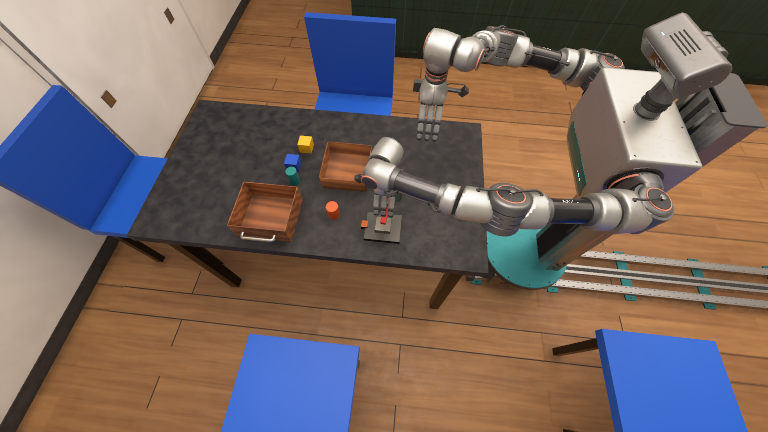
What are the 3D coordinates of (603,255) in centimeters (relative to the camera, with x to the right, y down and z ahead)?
(130.9, 23.5, 190.6)

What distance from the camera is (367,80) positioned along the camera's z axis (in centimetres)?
180.8

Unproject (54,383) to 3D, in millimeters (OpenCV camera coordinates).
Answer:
(-1648, 838, 1599)

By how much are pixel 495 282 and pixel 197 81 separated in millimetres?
2634

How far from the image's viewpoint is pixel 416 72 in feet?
8.939

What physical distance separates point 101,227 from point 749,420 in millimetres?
3219

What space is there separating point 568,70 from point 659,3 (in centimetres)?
209.7

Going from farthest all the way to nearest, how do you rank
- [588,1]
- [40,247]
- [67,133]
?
[588,1]
[40,247]
[67,133]

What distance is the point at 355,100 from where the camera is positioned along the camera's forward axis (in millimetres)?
1884

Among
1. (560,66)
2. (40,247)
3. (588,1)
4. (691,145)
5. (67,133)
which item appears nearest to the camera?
(691,145)

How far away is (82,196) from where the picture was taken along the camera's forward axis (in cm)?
141.9

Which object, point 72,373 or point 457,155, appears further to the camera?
point 72,373

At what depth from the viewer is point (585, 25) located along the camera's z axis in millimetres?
2437

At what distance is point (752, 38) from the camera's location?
2.393 metres

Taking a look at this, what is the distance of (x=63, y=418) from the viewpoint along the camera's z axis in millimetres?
1530

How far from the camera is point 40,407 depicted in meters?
1.550

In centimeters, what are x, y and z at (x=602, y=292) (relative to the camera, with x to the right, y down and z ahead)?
(124.9, 43.7, 182.7)

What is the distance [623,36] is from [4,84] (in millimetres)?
3724

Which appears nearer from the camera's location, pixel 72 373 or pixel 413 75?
pixel 72 373

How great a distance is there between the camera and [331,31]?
1577 millimetres

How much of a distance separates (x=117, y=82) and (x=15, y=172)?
3.023 feet

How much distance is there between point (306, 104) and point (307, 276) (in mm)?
1413

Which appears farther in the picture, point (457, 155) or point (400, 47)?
point (400, 47)
